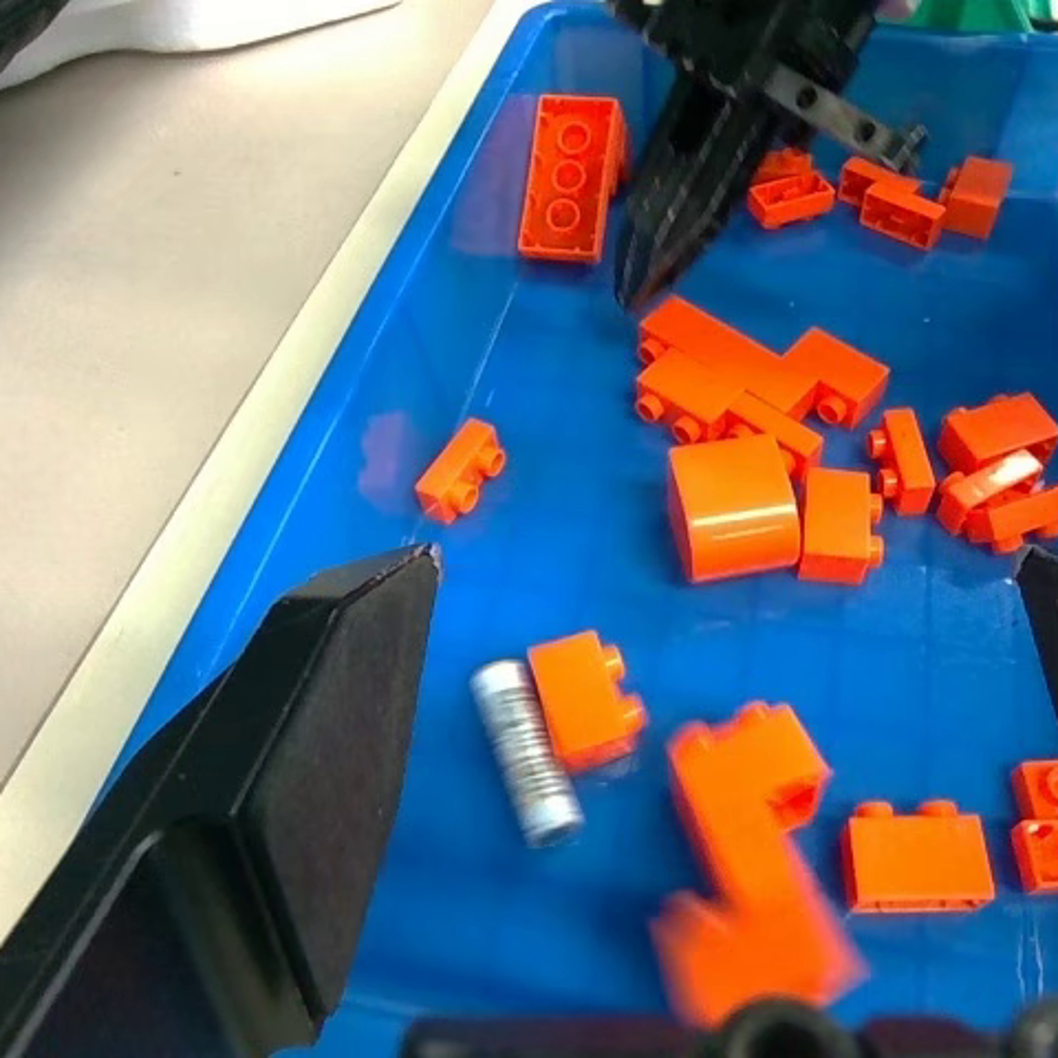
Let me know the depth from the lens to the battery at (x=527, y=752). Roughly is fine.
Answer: 20 centimeters
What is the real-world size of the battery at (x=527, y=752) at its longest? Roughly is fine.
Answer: 5 centimeters
